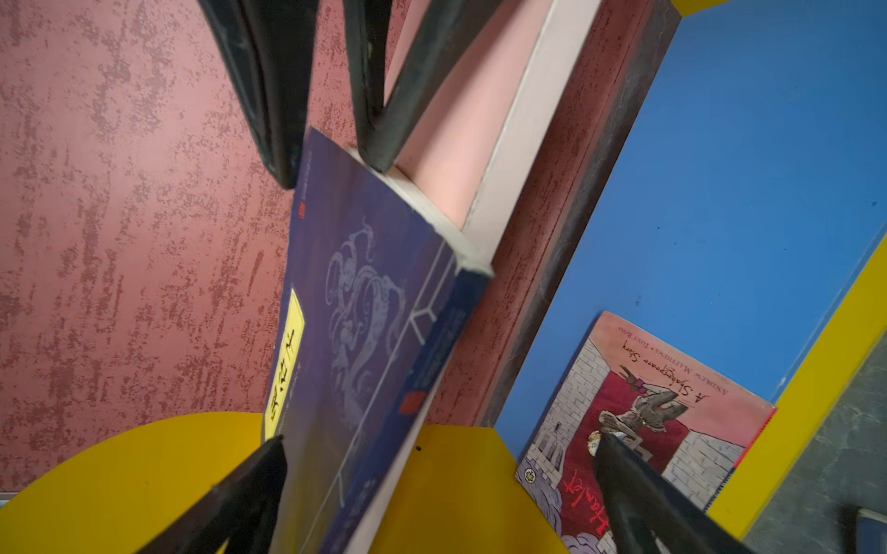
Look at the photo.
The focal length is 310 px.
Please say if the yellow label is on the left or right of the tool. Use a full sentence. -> To reach the yellow label, the hand has to go left.
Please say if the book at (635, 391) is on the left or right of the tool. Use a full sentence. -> To reach the book at (635, 391), the hand has to go right.
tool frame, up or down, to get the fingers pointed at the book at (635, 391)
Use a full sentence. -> To aim directly at the book at (635, 391), the end effector must shift, in its own frame, down.
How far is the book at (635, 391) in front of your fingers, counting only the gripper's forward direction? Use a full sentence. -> Only counting the approach direction, the book at (635, 391) is forward of the fingertip plane by 137 mm.
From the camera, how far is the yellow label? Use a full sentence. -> The camera sees the yellow label at a depth of 154 mm.
